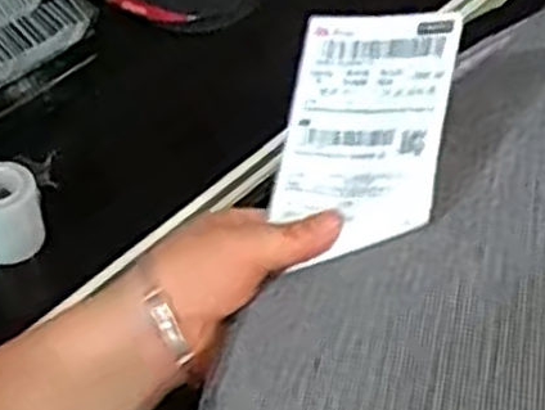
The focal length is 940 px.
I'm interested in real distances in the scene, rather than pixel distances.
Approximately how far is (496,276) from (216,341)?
124mm

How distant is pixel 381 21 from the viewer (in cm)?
46.5

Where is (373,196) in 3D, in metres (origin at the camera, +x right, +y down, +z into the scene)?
(0.046, -0.004, 0.448)

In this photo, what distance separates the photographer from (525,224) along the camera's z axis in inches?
16.59

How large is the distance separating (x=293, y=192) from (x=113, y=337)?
113mm

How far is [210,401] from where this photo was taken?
38.7 cm

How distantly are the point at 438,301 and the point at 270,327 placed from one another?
2.90 inches

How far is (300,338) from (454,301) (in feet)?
0.212

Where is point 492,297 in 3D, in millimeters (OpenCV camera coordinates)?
(87, 37, 387)

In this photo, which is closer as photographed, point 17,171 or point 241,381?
point 241,381

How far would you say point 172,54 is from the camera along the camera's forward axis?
898 millimetres

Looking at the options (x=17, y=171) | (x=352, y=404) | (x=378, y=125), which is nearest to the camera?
(x=352, y=404)

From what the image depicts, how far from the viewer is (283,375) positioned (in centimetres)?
38.4

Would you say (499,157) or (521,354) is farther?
(499,157)

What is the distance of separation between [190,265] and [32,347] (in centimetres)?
8.1

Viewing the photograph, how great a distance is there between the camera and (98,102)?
84.1cm

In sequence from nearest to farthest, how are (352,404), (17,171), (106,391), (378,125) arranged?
(352,404) → (106,391) → (378,125) → (17,171)

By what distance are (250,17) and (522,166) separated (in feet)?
1.736

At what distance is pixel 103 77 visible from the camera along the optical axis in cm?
84.9

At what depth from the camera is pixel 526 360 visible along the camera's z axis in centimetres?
35.7

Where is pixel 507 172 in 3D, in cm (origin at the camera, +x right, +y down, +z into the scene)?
(10.9, -1.5, 46.3)

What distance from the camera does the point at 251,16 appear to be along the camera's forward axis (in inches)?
37.21

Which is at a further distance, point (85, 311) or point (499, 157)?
point (499, 157)
